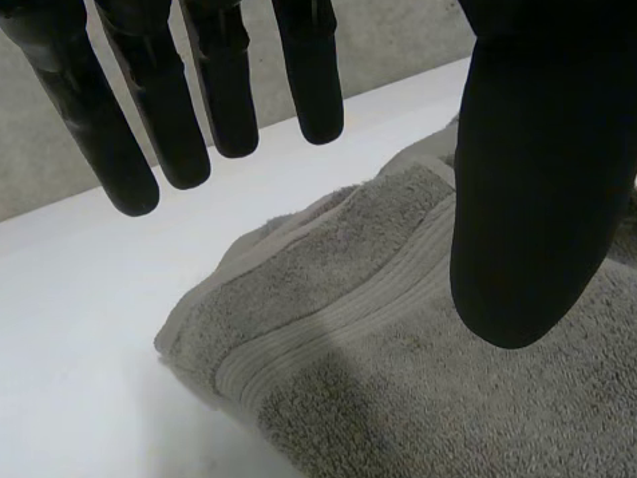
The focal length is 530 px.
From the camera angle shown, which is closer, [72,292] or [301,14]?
[301,14]

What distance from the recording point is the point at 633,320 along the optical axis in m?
0.229

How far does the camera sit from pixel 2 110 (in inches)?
25.89

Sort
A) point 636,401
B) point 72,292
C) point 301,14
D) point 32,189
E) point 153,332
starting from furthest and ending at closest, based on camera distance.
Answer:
point 32,189
point 72,292
point 153,332
point 636,401
point 301,14

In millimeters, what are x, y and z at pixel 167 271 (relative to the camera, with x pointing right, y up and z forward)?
(-120, -26, 414)

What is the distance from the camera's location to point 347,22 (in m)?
0.742

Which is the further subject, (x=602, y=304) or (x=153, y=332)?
(x=153, y=332)

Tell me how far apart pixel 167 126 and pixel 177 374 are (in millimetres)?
202

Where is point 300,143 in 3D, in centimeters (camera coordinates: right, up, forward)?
(-2.2, 11.2, 62.7)

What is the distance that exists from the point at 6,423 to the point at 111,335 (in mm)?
81

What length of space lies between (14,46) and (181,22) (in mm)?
203

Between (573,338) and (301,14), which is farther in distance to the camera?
(573,338)

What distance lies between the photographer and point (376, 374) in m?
0.238

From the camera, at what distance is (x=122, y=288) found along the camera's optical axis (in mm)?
411

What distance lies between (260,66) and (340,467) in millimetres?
625

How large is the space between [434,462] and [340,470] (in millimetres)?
37

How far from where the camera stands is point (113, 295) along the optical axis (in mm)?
404

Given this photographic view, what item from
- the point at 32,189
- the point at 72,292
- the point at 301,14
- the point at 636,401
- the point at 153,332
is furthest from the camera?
the point at 32,189

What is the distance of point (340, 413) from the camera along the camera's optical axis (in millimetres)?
225

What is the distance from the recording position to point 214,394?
0.881 ft

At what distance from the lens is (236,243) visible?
15.53 inches

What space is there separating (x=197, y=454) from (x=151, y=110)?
17.4 cm

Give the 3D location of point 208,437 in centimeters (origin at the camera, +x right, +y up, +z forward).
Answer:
(-5.3, -9.4, 24.4)
